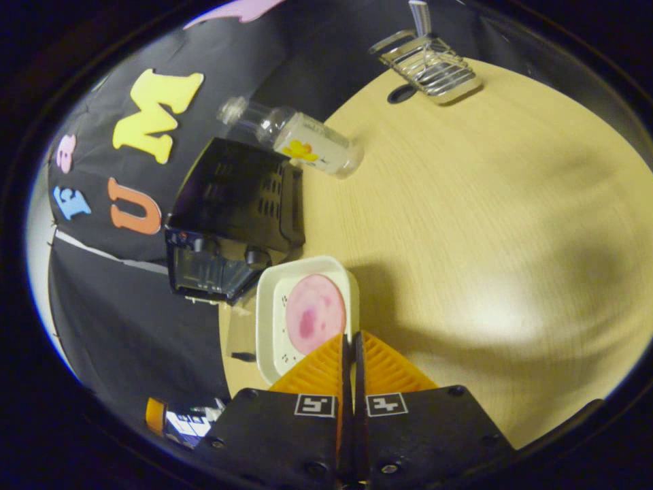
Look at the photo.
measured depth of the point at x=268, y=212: 295 millimetres
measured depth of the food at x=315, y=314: 170 millimetres
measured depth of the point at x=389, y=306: 174 millimetres
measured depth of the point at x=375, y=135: 248 millimetres
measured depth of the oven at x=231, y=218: 257 millimetres
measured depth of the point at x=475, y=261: 125 millimetres
